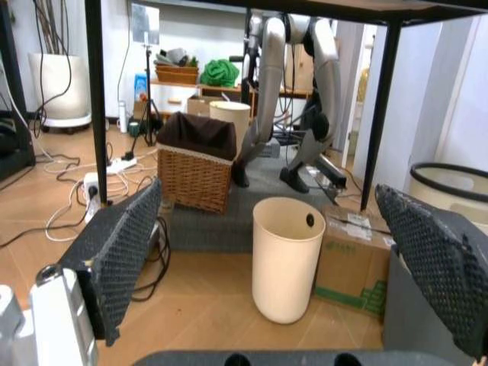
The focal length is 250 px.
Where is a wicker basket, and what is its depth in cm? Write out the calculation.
Position in the image: (195, 178)
Opposite edges: (158, 171), (228, 187)
Size in pixels = √((228 − 158)² + (187 − 171)²) = 72 px
Actual size ≈ 28.7 cm
Depth = focal length × actual size ÷ size in pixels = 250 × 28.7 ÷ 72 = 99.7 cm
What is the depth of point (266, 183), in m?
1.386
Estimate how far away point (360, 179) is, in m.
1.899
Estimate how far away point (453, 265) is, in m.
0.078
